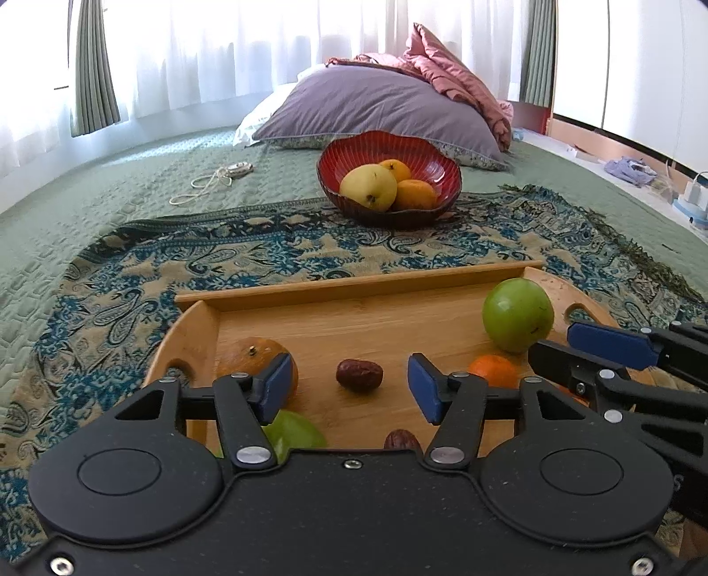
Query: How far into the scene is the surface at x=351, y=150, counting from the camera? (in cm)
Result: roughly 50.6 centimeters
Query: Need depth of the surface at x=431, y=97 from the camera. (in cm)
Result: roughly 78.5 centimeters
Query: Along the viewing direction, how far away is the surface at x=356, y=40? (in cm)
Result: roughly 118.1 centimeters
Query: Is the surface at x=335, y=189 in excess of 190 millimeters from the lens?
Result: yes
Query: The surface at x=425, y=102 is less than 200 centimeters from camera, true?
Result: yes
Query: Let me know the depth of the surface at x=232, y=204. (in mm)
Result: roughly 518 millimeters
